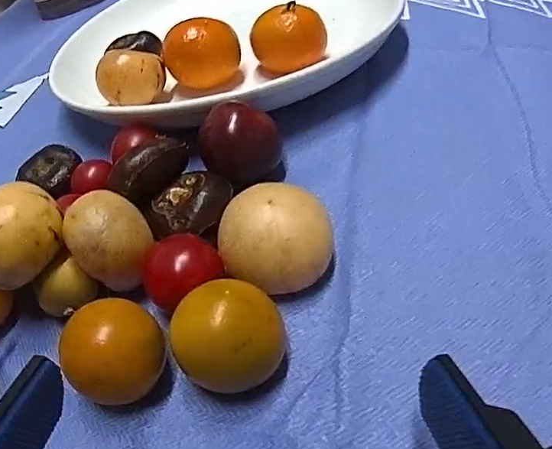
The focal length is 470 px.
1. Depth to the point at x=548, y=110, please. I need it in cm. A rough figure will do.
I'd estimate 23 centimeters.
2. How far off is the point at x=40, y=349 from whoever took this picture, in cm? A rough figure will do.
About 18 centimeters from the camera.
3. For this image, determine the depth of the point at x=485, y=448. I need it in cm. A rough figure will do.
The depth is 8 centimeters.
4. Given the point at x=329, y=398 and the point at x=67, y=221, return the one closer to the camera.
That would be the point at x=329, y=398.
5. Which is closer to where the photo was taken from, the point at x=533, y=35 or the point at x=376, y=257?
The point at x=376, y=257 is closer.
